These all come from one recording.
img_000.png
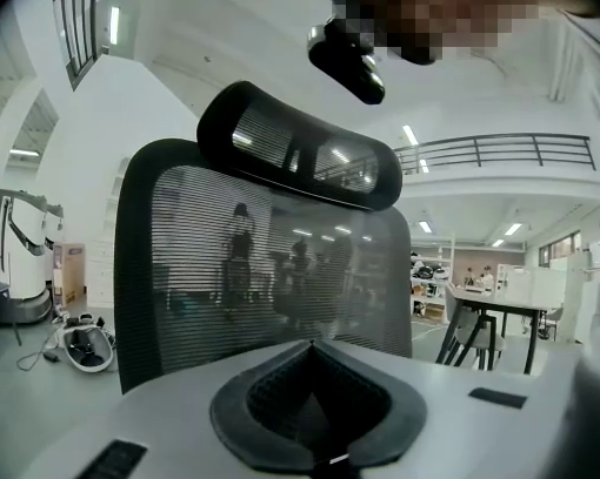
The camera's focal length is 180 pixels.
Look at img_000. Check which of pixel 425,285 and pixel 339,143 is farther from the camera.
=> pixel 425,285
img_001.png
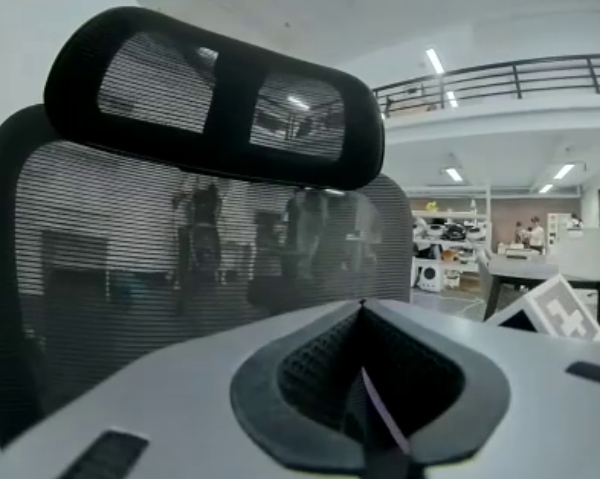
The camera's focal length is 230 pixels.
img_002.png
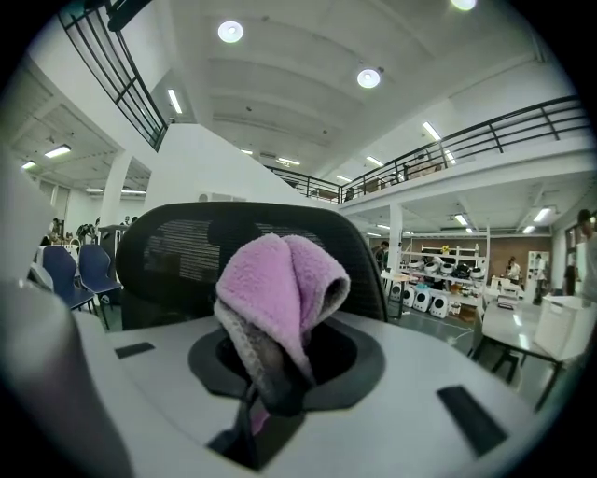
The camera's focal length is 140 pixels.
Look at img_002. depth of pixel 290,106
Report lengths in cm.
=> 411.1 centimetres
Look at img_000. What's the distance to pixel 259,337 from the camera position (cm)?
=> 21.6 centimetres
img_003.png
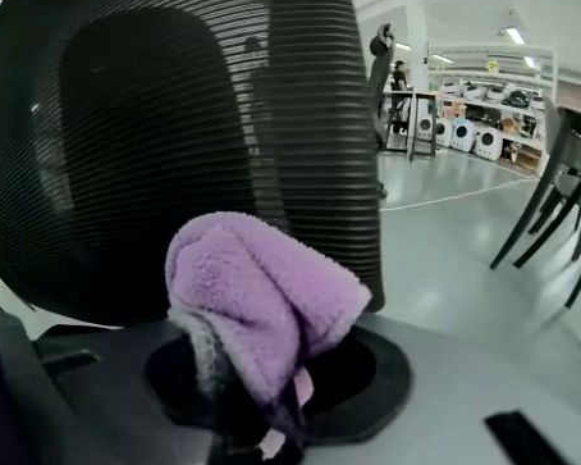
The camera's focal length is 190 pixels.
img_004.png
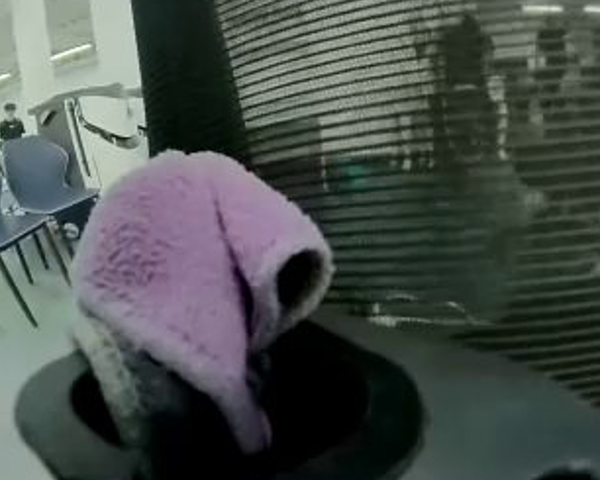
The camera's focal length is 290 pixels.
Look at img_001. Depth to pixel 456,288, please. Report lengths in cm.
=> 304.1 centimetres
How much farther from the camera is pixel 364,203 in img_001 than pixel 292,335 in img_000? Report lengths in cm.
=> 7.5 centimetres
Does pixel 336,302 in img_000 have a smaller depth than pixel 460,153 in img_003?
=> yes
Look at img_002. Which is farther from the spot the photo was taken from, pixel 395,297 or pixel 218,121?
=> pixel 218,121
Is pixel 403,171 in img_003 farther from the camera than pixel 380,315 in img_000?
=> yes
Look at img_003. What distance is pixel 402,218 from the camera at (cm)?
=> 102.3 centimetres
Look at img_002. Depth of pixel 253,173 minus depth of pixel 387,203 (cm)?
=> -46.3 centimetres
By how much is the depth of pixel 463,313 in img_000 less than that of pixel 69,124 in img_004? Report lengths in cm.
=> 65.8 centimetres
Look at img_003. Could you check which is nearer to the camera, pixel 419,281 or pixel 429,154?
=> pixel 419,281
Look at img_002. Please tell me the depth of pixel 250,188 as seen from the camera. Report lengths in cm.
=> 272.8 centimetres
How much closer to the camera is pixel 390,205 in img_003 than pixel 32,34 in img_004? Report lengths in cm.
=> 32.6 centimetres
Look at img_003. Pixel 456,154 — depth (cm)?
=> 197.6 centimetres
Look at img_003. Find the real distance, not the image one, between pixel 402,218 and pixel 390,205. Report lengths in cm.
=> 14.8 centimetres
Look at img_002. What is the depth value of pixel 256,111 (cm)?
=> 433.3 centimetres
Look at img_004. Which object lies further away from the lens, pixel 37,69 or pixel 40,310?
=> pixel 37,69
